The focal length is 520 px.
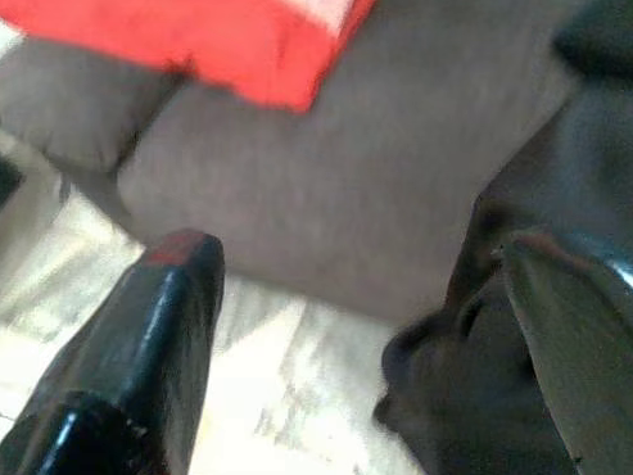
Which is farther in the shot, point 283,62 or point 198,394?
point 283,62

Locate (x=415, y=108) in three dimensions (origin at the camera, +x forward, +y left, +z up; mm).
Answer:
(634, -118, 155)

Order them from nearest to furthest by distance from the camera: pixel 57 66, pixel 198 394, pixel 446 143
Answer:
pixel 198 394
pixel 446 143
pixel 57 66

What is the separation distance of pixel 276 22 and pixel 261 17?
0.070 feet

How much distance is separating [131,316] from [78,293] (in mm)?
1308

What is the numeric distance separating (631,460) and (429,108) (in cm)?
59.3

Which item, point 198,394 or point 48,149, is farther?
point 48,149

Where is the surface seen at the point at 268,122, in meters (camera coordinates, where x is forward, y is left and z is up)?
(0.696, 0.064, 0.154)

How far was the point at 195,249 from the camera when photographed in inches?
3.19

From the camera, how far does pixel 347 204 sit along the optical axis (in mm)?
626

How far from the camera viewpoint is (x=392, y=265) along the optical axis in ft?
2.003

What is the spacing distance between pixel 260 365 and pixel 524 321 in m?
0.946

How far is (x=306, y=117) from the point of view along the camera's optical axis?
67.7cm

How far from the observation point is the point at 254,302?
42.71 inches

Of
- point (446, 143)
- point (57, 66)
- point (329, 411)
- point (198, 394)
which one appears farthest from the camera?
point (329, 411)

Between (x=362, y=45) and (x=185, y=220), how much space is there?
354 mm

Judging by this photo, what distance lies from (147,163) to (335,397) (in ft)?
1.702

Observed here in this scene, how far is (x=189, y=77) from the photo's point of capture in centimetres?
80.7

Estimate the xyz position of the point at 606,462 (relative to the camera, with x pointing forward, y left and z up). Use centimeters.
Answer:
(7.6, -4.2, -3.3)

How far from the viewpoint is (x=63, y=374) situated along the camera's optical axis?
0.058 m

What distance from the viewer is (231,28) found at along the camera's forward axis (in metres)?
0.681

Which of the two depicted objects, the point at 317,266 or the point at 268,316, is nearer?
the point at 317,266

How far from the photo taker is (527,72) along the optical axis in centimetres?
62.0
